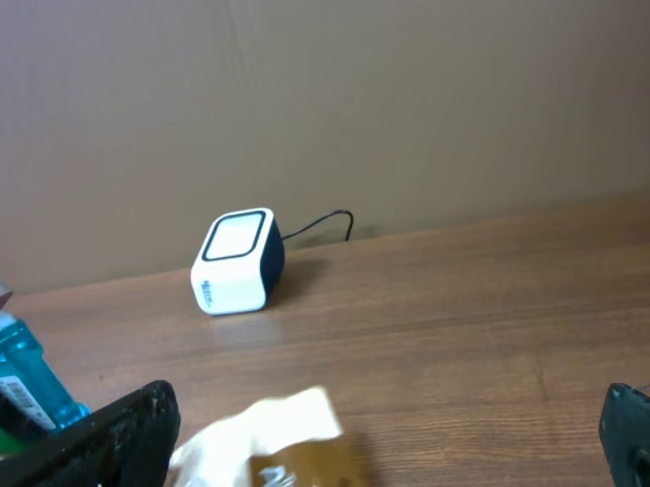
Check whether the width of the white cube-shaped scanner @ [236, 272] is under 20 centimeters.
yes
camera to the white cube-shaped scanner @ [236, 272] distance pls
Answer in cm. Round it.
That's 50 centimeters.
